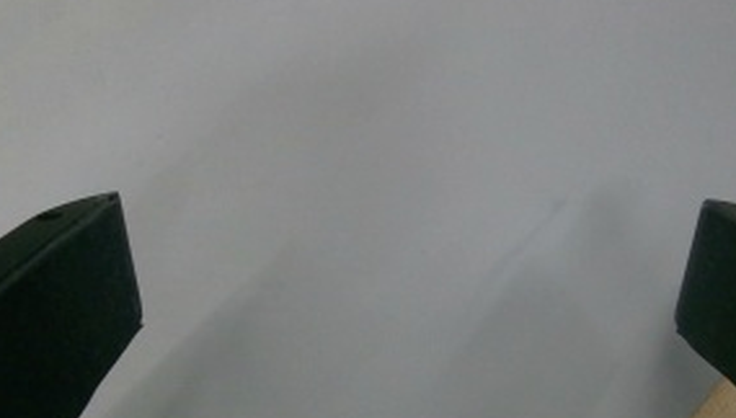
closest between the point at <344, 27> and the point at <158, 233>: point at <158, 233>
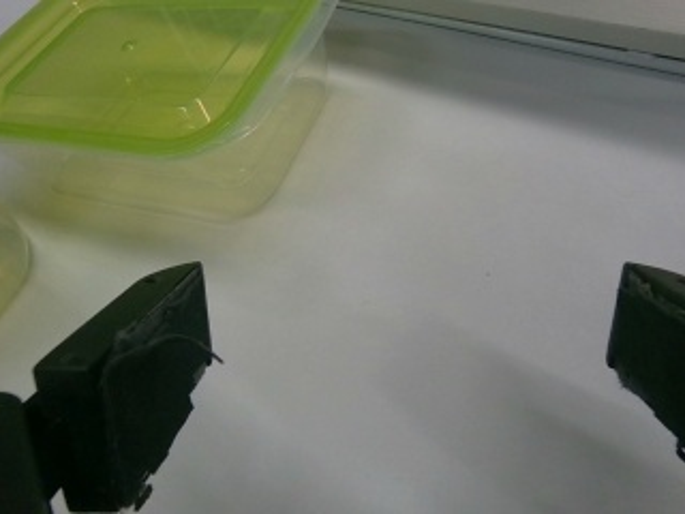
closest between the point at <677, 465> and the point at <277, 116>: point at <677, 465>
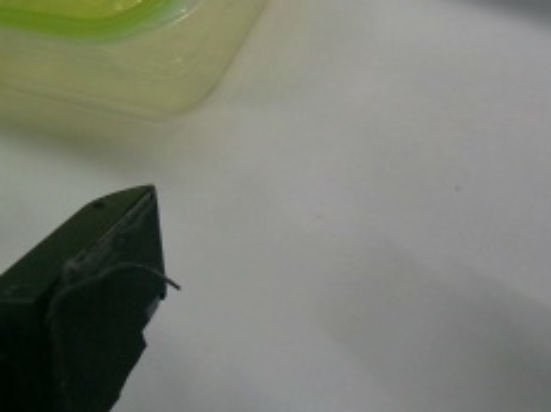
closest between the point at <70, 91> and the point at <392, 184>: point at <392, 184>
